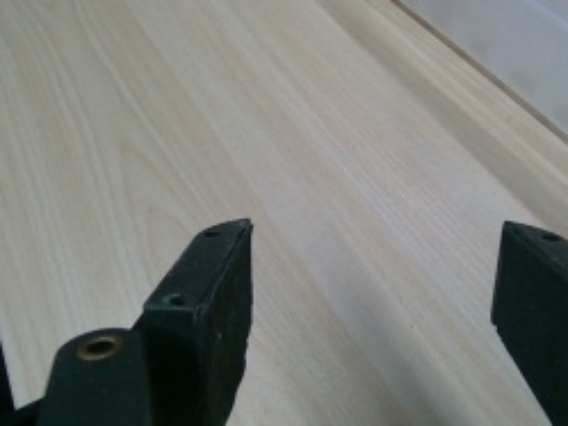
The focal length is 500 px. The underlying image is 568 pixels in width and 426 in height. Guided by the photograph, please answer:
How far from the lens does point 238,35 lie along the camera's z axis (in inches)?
10.04

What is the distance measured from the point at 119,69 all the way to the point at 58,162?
6.1 cm

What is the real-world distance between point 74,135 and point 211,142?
0.071m

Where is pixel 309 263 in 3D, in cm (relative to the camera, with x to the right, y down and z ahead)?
(0.9, 1.8, 17.5)

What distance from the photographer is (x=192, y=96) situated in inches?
9.34

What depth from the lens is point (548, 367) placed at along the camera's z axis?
78 mm

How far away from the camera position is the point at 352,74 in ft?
0.728

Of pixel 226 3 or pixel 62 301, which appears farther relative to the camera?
pixel 226 3

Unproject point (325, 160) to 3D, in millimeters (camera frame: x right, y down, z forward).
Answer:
(17, -21, 199)

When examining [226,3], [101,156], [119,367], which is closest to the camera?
[119,367]

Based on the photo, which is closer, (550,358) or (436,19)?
(550,358)

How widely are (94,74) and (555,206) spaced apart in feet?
0.740

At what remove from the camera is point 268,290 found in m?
0.173

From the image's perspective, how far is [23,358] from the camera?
0.594 feet

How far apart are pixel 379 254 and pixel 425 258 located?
0.051 feet

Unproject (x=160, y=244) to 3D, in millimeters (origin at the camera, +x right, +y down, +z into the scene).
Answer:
(-47, 12, 194)

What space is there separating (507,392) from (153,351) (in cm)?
11.0

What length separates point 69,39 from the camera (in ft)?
0.938

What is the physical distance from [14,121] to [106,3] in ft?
0.305

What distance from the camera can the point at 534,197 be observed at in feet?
0.553

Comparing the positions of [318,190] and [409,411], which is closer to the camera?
[409,411]

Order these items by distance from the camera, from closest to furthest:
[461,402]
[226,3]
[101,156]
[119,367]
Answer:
[119,367] → [461,402] → [101,156] → [226,3]

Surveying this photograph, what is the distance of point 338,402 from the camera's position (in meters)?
0.147
